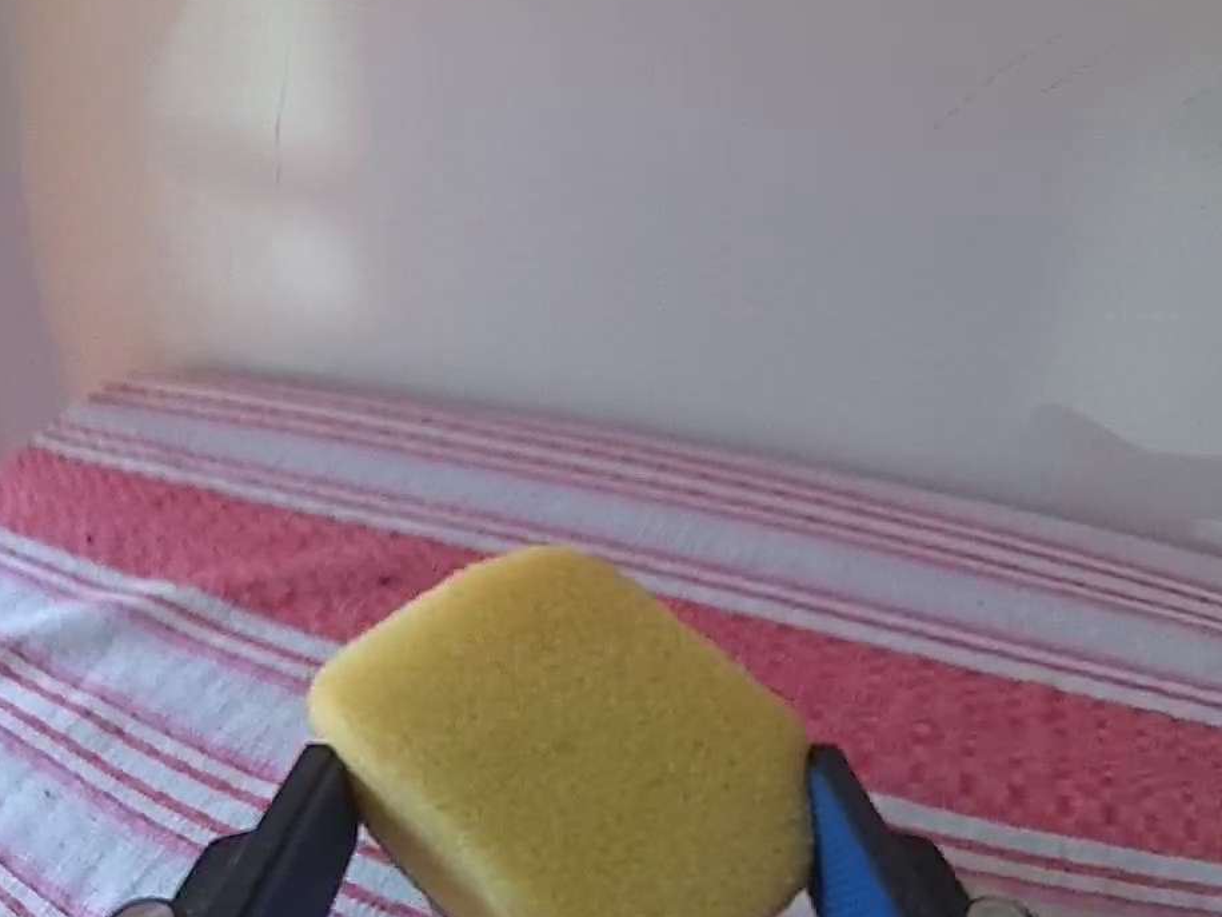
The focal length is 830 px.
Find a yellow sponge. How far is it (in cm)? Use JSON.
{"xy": [580, 780], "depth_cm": 10.4}
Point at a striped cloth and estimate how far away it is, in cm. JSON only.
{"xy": [1143, 744], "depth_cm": 18.1}
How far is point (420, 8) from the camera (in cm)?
24.6
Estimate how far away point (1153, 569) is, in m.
0.241
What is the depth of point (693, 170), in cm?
25.6
